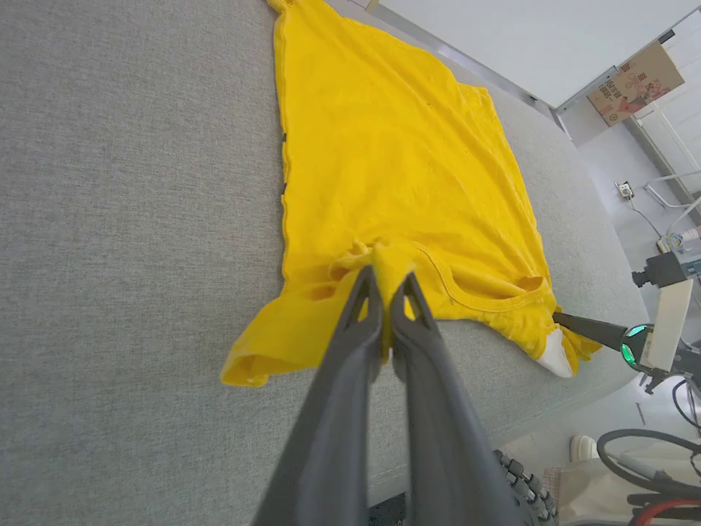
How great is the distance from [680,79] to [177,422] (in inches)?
120.33

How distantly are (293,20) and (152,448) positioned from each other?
13.01 inches

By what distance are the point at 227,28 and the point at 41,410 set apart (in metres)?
0.268

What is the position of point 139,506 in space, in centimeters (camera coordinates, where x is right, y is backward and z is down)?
(-9.7, -16.8, 11.2)

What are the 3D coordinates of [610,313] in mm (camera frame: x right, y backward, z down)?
(373, -482, 72)

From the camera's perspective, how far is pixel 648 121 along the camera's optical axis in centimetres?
258.6

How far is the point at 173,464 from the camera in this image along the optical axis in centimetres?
17.7

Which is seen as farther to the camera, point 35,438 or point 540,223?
point 540,223

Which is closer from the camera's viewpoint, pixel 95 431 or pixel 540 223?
pixel 95 431

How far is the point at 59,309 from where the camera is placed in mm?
166

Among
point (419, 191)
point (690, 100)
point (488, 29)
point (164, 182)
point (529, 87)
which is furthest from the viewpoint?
point (690, 100)

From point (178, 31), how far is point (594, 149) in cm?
254.5

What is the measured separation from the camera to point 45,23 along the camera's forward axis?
19.7 centimetres

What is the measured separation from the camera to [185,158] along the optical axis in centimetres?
21.5

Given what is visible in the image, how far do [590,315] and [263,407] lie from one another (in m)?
0.436

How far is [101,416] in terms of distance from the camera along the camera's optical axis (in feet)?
0.544

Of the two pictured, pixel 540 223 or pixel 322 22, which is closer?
pixel 322 22

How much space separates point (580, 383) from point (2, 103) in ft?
1.761

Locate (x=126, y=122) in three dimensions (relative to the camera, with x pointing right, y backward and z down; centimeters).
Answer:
(-12.7, -20.4, -8.0)

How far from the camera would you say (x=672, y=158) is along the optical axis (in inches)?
101.79

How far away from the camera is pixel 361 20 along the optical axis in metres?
0.390

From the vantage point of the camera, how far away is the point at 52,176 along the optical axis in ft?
0.584

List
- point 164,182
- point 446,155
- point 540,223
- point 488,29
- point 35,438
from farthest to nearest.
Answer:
point 488,29, point 540,223, point 446,155, point 164,182, point 35,438
